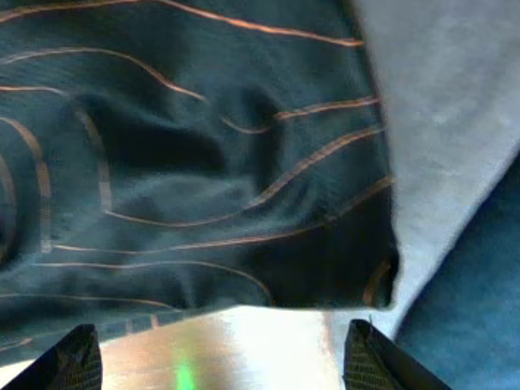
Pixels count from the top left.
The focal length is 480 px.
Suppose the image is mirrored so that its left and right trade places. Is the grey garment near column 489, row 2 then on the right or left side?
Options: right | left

left

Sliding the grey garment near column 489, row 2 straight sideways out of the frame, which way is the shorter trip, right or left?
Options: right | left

right

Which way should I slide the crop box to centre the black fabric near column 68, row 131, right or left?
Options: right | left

left

